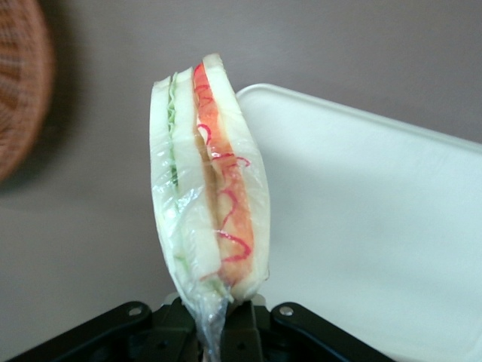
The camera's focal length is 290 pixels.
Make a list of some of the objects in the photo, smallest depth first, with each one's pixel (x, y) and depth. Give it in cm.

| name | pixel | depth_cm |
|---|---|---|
| brown wicker basket | [26, 67] | 24.5 |
| white plastic tray | [376, 226] | 32.0 |

